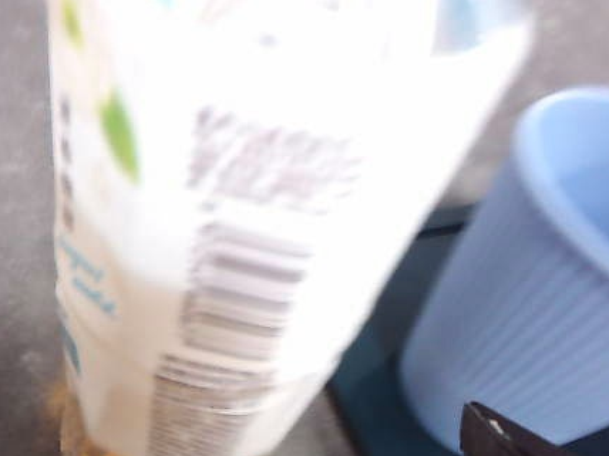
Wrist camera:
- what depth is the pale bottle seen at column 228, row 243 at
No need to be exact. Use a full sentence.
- The pale bottle seen at column 228, row 243 appears at a camera distance of 8 centimeters.
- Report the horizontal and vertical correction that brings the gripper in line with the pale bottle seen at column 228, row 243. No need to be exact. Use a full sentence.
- For the TCP to aim directly at the pale bottle seen at column 228, row 243, the required in-plane correction is 0 centimeters to the left and 4 centimeters up.
